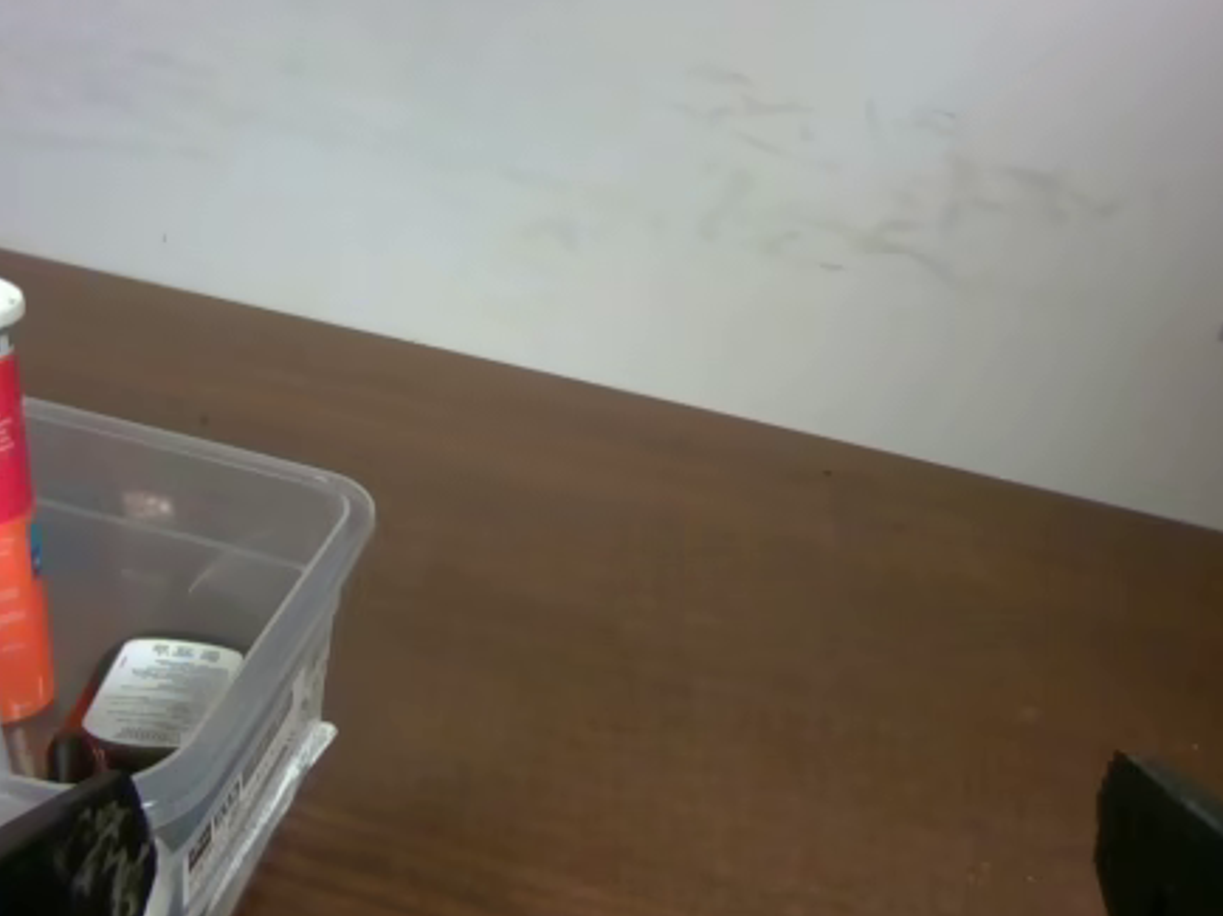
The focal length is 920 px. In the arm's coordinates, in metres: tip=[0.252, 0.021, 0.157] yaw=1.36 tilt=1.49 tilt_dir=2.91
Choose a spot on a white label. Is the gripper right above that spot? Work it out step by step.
White label: at (173, 675)
Where the gripper would land: below the picture
Gap right in the picture ≈ -0.099 m
Gap up in the picture ≈ 0.139 m
Picture right, in the arm's axes = (cos(yaw), sin(yaw)) = (cos(1.36), sin(1.36)) = (0.209, 0.978)
Picture up, in the arm's axes = (-sin(yaw), cos(yaw)) = (-0.978, 0.209)
Move = gap right * picture right + gap up * picture up = -0.099 * (0.209, 0.978) + 0.139 * (-0.978, 0.209) = (-0.157, -0.068) m
New position = tip + move = (0.252, 0.021) + (-0.157, -0.068) = (0.095, -0.047) m
Distance to move = sqrt((-0.157)^2 + (-0.068)^2) = 0.171 m
Lined up (within 0.02 m)? 0.171 >= 0.02, so no
